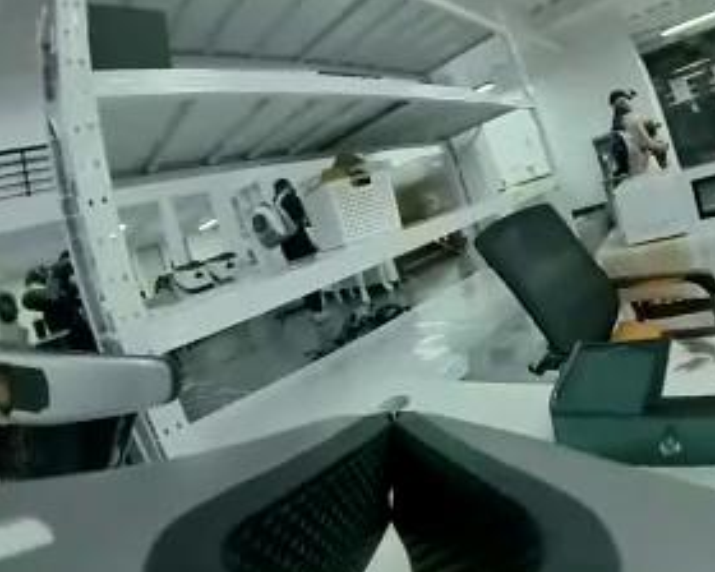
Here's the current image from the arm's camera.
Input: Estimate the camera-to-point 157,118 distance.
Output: roughly 75.2 centimetres
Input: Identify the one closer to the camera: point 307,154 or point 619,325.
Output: point 619,325
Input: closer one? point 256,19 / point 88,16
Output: point 88,16
